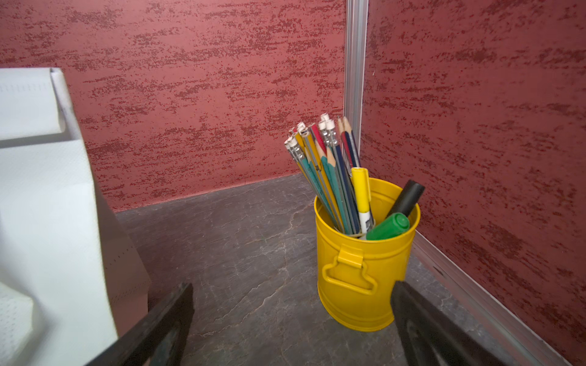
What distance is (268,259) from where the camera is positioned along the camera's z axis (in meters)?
0.297

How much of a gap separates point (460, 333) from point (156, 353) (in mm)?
108

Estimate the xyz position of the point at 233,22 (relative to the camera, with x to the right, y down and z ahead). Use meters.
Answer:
(-0.103, -0.269, 0.379)

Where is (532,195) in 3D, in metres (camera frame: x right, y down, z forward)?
(0.253, 0.016, 0.214)

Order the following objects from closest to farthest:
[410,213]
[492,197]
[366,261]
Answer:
1. [366,261]
2. [410,213]
3. [492,197]

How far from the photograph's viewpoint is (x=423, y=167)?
0.343 metres

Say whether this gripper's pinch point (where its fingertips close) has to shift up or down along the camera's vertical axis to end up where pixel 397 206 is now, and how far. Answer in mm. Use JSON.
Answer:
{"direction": "up", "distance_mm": 28}

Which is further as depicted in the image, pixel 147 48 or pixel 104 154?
pixel 104 154

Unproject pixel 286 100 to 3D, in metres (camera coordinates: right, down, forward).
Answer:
(-0.007, -0.164, 0.460)

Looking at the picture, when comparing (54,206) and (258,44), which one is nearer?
(54,206)

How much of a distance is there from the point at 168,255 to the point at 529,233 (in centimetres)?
46.3

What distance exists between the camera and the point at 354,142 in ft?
0.615

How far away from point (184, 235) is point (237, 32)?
0.360 metres

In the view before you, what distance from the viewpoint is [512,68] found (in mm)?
211

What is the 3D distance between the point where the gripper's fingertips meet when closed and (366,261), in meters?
0.092

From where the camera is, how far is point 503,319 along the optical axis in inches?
10.04

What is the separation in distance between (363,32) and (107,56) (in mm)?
477

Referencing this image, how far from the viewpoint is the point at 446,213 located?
1.042ft

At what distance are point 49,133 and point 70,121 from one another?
0.45 inches

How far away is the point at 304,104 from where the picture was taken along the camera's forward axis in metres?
0.474

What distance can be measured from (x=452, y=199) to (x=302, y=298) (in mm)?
255

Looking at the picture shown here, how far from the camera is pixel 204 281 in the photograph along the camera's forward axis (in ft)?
0.905

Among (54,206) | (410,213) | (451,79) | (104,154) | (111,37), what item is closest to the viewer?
(54,206)

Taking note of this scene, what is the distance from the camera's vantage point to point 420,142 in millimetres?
342

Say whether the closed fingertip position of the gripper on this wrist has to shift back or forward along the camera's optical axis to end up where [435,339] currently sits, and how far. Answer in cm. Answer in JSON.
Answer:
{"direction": "back", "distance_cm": 2.6}

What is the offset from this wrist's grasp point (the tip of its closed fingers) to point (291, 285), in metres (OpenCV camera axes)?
(0.002, 0.074, 0.163)

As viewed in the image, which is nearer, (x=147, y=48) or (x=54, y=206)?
(x=54, y=206)
